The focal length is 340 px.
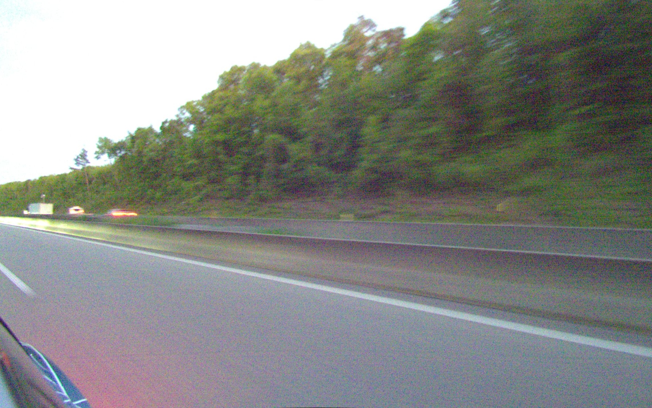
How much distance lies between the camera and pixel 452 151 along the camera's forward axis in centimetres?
3594

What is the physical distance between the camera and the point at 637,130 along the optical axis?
27.3 meters

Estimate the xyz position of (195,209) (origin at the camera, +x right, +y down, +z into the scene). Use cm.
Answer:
(-2278, 117, 6148)

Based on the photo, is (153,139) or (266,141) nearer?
(266,141)

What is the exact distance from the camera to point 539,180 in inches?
1088

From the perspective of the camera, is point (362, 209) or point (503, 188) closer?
point (503, 188)

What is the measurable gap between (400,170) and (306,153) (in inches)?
543

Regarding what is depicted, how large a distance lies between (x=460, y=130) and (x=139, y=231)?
33.1 metres

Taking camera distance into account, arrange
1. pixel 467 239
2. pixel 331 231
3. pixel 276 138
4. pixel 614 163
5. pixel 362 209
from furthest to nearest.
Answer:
pixel 276 138, pixel 362 209, pixel 614 163, pixel 331 231, pixel 467 239

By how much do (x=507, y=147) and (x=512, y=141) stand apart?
0.72 m

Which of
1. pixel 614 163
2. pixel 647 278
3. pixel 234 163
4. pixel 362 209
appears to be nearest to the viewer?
pixel 647 278

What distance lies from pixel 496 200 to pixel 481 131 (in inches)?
456

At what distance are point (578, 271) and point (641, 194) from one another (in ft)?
87.1

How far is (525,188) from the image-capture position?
1137 inches

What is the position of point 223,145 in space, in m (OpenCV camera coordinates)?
(-18.17, -10.51, 63.33)

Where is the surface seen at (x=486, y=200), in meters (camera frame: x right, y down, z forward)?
(14.26, -0.18, 29.21)

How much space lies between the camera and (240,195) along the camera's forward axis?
55.1 meters

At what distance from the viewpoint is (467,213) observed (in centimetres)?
2896

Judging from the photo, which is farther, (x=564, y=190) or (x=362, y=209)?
(x=362, y=209)

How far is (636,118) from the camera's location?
2834 centimetres

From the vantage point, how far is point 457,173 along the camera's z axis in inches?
1412

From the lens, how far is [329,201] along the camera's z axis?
39718 millimetres

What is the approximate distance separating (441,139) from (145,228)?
31.6 metres
